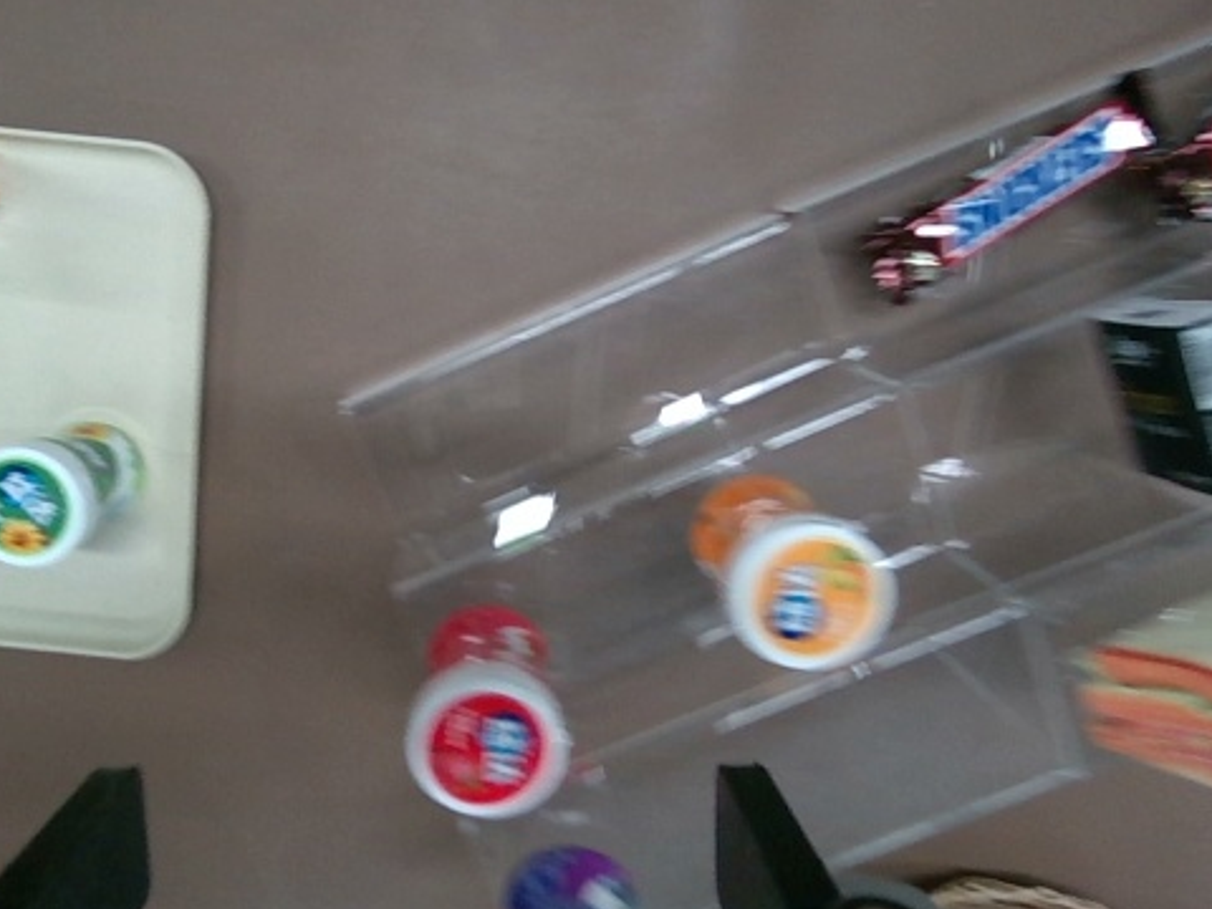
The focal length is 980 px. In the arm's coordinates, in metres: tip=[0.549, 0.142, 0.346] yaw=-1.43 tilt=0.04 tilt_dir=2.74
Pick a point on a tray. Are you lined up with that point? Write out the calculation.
Tray: pixel (71, 311)
Spot straight below the gripper: (500, 432)
Offset right in the image ≈ -0.217 m
Offset up in the image ≈ 0.066 m
Image right, in the arm's axes = (cos(yaw), sin(yaw)) = (cos(-1.43), sin(-1.43)) = (0.140, -0.990)
Image up, in the arm's axes = (-sin(yaw), cos(yaw)) = (0.990, 0.140)
Move = offset right × image right + offset up × image up = -0.217 × (0.140, -0.990) + 0.066 × (0.990, 0.140) = (0.035, 0.224) m
Target = tip + move = (0.549, 0.142) + (0.035, 0.224) = (0.584, 0.366) m
Length of the move = √(0.035² + 0.224²) = 0.227 m
Lined up (within 0.02 m)? 0.227 ≥ 0.02, so no
